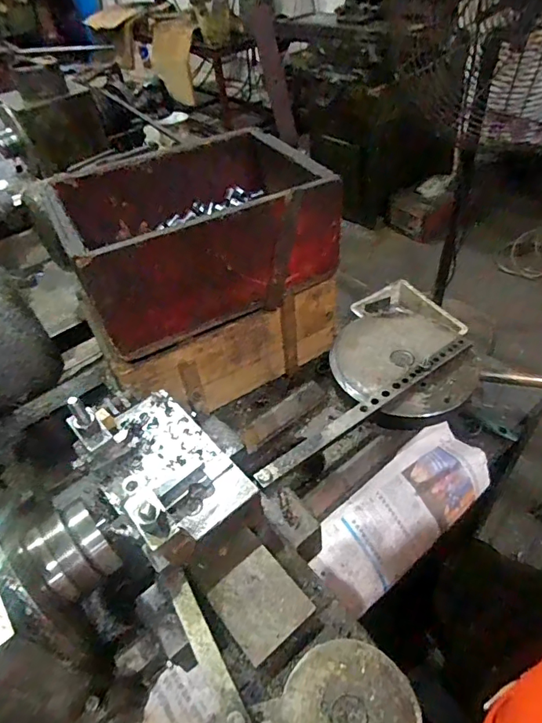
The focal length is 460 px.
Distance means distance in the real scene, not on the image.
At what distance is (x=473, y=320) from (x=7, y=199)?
1.710 meters

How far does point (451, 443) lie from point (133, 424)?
443mm

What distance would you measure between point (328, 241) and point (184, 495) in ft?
1.356

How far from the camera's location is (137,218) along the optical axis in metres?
0.760

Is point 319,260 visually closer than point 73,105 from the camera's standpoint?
Yes

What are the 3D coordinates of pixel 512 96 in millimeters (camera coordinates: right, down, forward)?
(1190, -1300, 2274)

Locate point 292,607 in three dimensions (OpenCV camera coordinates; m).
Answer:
(0.019, 0.214, 0.400)

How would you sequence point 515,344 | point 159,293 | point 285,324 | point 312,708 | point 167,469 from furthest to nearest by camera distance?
point 515,344, point 285,324, point 159,293, point 167,469, point 312,708

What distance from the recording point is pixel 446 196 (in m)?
2.378

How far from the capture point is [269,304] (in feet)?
2.240

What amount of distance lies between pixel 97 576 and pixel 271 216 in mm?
431

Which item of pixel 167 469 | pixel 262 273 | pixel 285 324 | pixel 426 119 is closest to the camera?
pixel 167 469

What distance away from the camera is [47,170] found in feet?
3.678

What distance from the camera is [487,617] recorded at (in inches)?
21.83

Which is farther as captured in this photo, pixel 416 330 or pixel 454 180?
pixel 454 180

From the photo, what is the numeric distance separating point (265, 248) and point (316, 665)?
18.19 inches

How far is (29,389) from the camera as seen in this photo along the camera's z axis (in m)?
0.611

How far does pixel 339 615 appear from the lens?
15.98 inches

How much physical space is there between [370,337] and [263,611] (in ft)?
1.240

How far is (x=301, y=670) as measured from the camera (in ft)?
1.166

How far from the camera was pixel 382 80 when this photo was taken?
2.078 metres

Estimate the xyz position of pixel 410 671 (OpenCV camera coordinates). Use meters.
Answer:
(0.162, 0.357, 0.523)

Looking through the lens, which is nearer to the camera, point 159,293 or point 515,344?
point 159,293
